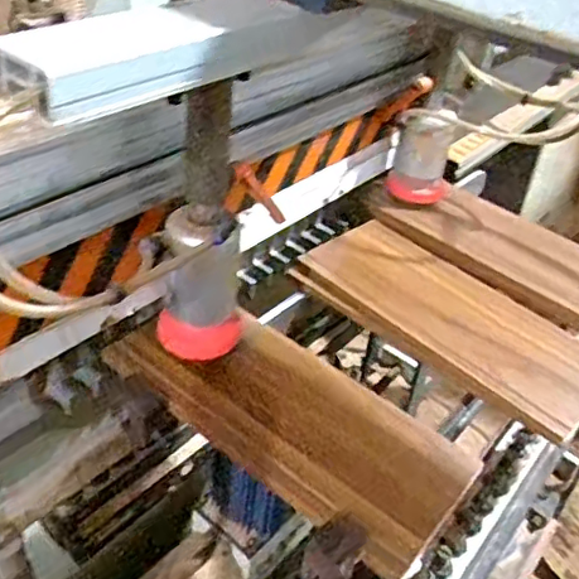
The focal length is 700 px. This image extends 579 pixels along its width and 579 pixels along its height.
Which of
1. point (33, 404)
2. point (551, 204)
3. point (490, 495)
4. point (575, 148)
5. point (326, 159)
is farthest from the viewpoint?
point (551, 204)

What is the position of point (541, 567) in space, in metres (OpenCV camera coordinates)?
(0.518, 0.564, 1.497)

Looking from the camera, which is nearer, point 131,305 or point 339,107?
point 131,305

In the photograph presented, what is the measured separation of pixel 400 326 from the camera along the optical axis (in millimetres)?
750

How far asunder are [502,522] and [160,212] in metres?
0.496

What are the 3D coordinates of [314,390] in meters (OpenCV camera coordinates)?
(0.024, 0.095, 0.682)

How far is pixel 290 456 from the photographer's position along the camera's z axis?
0.626 metres

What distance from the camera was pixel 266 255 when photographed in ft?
2.821

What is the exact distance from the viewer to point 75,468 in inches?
24.43

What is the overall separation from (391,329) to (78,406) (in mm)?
329

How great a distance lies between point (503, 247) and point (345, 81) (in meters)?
0.316

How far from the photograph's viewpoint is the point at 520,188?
6.545 ft

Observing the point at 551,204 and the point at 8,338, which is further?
the point at 551,204

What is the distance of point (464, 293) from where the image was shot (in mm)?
812

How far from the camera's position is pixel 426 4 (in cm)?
49.7

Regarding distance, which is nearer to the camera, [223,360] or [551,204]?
[223,360]

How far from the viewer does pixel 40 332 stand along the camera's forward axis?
588 millimetres

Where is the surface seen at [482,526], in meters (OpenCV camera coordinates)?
(0.201, 0.244, 0.755)

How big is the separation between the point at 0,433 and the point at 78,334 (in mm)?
112

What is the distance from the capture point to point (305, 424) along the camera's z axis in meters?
0.653

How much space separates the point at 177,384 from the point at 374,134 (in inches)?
16.81

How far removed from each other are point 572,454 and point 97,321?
94.2 cm

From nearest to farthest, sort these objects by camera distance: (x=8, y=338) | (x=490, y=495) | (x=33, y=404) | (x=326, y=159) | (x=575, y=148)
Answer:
(x=8, y=338) → (x=33, y=404) → (x=490, y=495) → (x=326, y=159) → (x=575, y=148)
